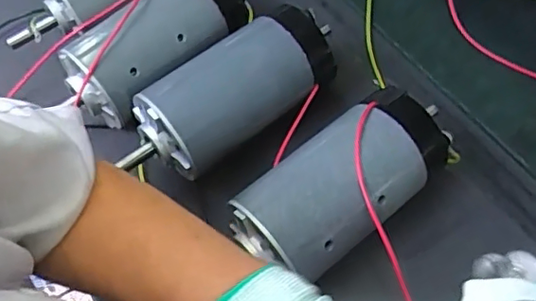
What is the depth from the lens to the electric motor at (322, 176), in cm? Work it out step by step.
Edges: (255, 255), (425, 109)
Actual size across the line of sight ≈ 16.5 cm
Apparent size = √((425 − 255)² + (255 − 109)²) = 224 px
Focal length ≈ 560 px
Depth = focal length × actual size / apparent size = 560 × 16.5 / 224 = 41.2 cm
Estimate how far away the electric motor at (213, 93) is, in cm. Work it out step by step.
Edges: (116, 165), (322, 33)
Actual size across the line of sight ≈ 19.8 cm
Apparent size = √((322 − 116)² + (165 − 33)²) = 245 px
Depth = focal length × actual size / apparent size = 560 × 19.8 / 245 = 45.3 cm
